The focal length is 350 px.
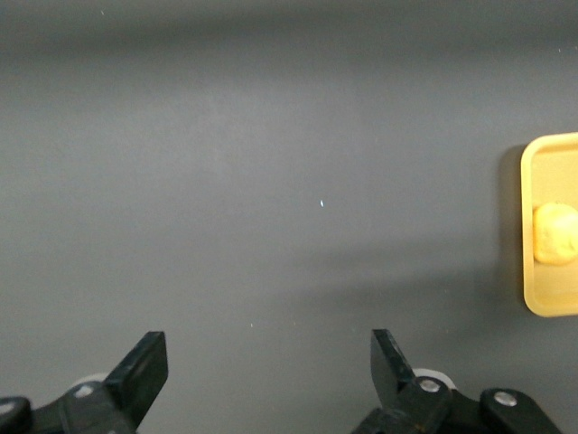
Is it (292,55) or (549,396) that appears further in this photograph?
(549,396)

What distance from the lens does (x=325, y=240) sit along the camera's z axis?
1.738 feet

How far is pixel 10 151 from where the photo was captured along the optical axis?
51.7cm

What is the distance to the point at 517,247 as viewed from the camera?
0.53m

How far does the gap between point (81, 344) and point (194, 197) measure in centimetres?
30.1

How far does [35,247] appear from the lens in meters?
0.53

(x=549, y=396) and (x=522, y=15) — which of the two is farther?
(x=549, y=396)

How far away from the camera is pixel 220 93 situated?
505 millimetres

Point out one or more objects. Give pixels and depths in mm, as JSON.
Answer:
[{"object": "potato", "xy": [554, 232], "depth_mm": 475}]

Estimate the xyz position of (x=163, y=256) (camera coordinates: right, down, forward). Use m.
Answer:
(-0.196, 0.054, 0.534)

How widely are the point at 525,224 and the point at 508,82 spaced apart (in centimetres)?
20.6

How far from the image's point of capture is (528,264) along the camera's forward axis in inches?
19.85

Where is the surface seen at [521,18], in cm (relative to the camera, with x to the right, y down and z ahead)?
(32.4, -28.5, 49.0)

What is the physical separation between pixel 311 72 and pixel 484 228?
1.137 ft

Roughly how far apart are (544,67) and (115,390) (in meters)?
0.63

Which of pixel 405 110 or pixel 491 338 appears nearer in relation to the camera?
pixel 405 110

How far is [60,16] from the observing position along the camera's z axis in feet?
1.62

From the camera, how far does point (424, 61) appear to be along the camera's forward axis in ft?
1.63
